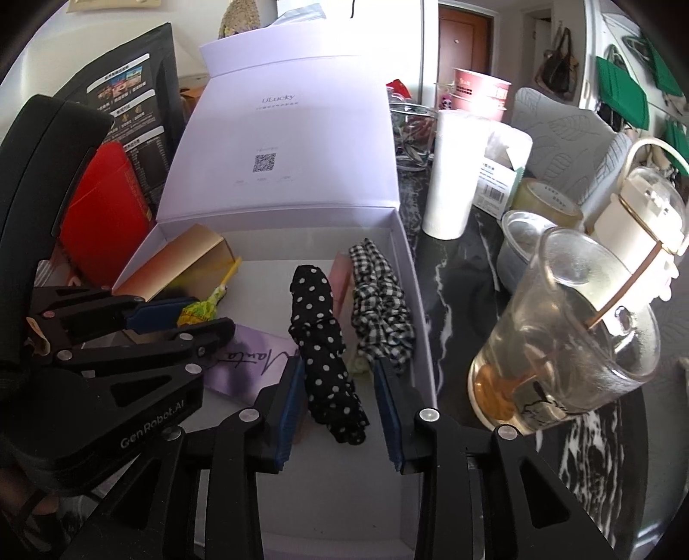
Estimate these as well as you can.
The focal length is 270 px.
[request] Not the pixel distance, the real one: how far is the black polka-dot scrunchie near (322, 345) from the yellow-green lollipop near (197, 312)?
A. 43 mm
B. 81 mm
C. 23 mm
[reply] B.
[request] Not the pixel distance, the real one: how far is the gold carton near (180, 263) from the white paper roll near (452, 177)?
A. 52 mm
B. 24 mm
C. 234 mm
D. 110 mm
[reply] C.
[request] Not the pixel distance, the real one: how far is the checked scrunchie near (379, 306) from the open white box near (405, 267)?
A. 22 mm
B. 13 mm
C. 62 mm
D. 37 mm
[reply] D.
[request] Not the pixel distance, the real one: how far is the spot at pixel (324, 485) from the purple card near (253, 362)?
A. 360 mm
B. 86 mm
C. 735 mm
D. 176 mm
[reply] B.
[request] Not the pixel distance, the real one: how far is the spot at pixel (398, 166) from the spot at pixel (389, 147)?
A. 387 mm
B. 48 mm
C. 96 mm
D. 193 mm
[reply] D.
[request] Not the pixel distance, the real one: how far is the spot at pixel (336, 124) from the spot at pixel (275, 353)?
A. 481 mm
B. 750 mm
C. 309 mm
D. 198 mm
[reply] D.
